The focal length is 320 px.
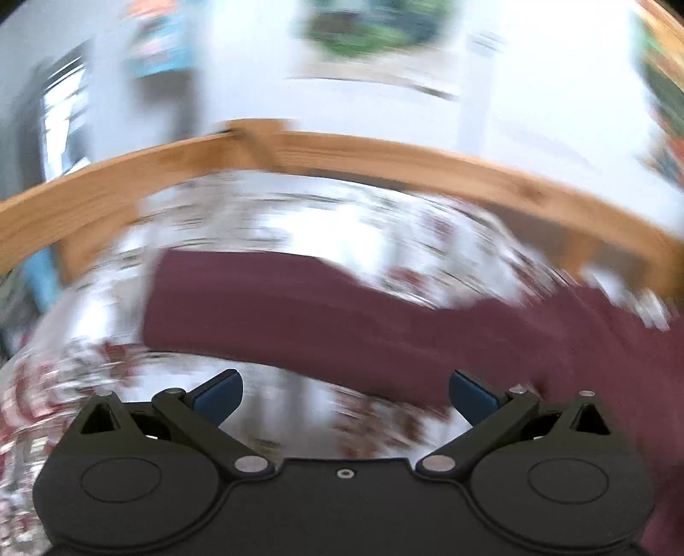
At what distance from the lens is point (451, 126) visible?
44.0cm

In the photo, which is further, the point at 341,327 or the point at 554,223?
the point at 554,223

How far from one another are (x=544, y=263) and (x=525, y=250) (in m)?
0.041

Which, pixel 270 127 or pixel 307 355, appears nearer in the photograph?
pixel 307 355

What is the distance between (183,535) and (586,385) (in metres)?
0.380

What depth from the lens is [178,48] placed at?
34.9 centimetres

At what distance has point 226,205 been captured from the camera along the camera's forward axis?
312 millimetres

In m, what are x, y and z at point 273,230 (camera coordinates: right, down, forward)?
(-0.066, -0.059, 0.286)

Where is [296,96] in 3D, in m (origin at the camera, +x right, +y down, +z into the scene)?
(-0.088, -0.349, 0.481)

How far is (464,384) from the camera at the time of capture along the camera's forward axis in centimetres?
12.1

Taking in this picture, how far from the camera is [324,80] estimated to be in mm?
454

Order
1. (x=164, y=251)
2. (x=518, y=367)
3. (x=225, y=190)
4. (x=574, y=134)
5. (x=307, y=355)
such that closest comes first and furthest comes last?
(x=307, y=355)
(x=164, y=251)
(x=518, y=367)
(x=225, y=190)
(x=574, y=134)

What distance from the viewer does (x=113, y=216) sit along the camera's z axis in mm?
270

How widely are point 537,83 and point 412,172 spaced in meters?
0.269

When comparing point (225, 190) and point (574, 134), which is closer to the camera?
point (225, 190)

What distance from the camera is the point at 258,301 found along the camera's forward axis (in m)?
0.230

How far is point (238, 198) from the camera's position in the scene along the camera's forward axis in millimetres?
319

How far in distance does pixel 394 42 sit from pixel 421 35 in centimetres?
4.6

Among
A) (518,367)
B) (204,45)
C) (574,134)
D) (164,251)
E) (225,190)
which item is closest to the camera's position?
(164,251)

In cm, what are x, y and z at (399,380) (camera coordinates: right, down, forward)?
(4.5, 7.2, 26.0)

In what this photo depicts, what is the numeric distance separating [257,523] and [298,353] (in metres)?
0.182

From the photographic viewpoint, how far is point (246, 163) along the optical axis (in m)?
0.465

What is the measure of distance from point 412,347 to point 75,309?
29.0cm
